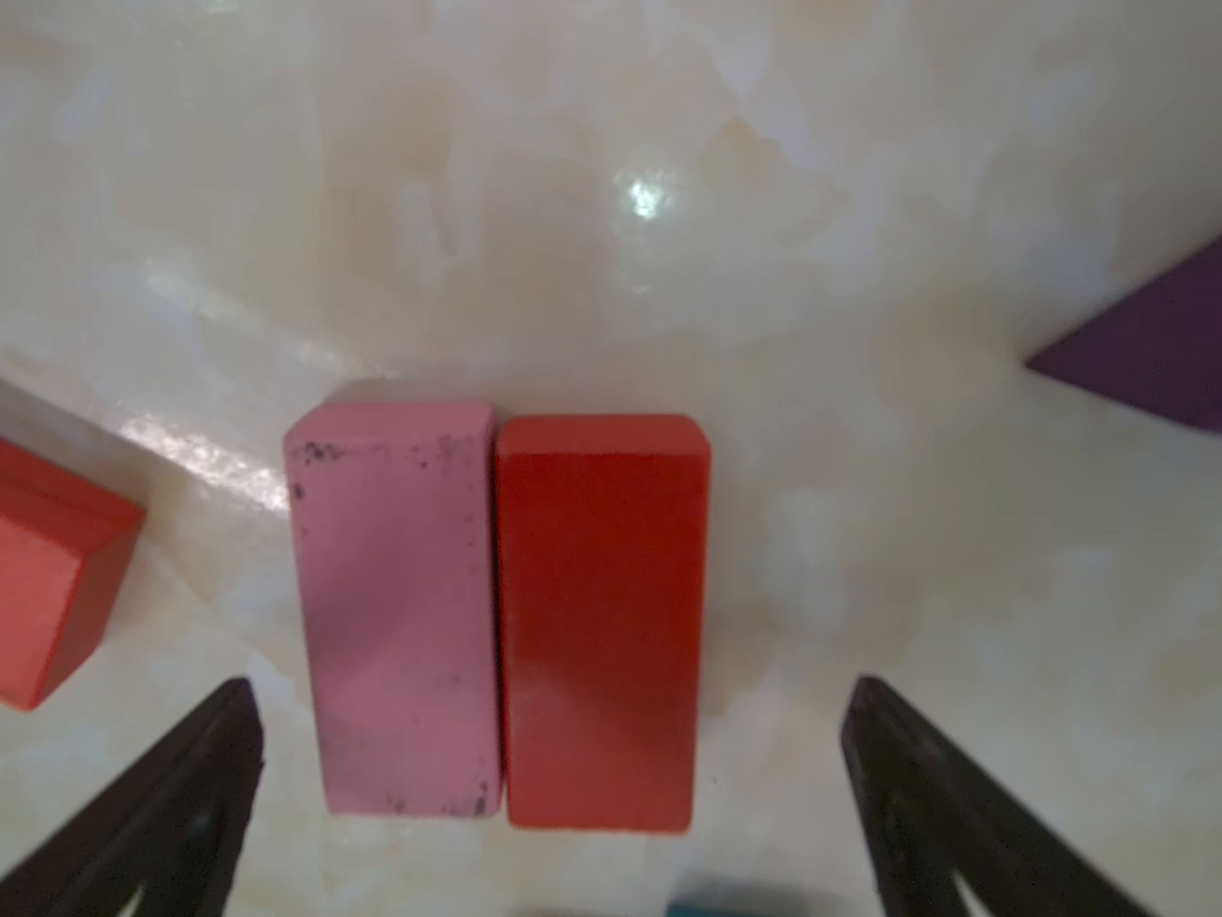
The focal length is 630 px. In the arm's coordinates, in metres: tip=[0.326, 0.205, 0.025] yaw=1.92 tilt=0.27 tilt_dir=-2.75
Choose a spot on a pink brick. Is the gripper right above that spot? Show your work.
Pink brick: pixel (392, 604)
Spot straight below the gripper: (555, 723)
Offset right in the image ≈ -0.024 m
Offset up in the image ≈ 0.019 m
Image right, in the arm's axes = (cos(yaw), sin(yaw)) = (cos(1.92), sin(1.92)) = (-0.342, 0.940)
Image up, in the arm's axes = (-sin(yaw), cos(yaw)) = (-0.940, -0.342)
Move = offset right · image right + offset up · image up = -0.024 · (-0.342, 0.940) + 0.019 · (-0.940, -0.342) = (-0.010, -0.029) m
Target = tip + move = (0.326, 0.205) + (-0.010, -0.029) = (0.316, 0.176) m
Length of the move = √((-0.010)² + (-0.029)²) = 0.031 m
Lined up (within 0.02 m)? 0.031 ≥ 0.02, so no
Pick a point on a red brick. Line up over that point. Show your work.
Red brick: pixel (603, 614)
Spot straight below the gripper: (555, 723)
Offset right in the image ≈ 0.007 m
Offset up in the image ≈ 0.018 m
Image right, in the arm's axes = (cos(yaw), sin(yaw)) = (cos(1.92), sin(1.92)) = (-0.342, 0.940)
Image up, in the arm's axes = (-sin(yaw), cos(yaw)) = (-0.940, -0.342)
Move = offset right · image right + offset up · image up = 0.007 · (-0.342, 0.940) + 0.018 · (-0.940, -0.342) = (-0.019, 0.000) m
Target = tip + move = (0.326, 0.205) + (-0.019, 0.000) = (0.307, 0.205) m
Length of the move = √((-0.019)² + 0.000²) = 0.019 m
Already lined up (within 0.02 m)? 0.019 < 0.02, so yes
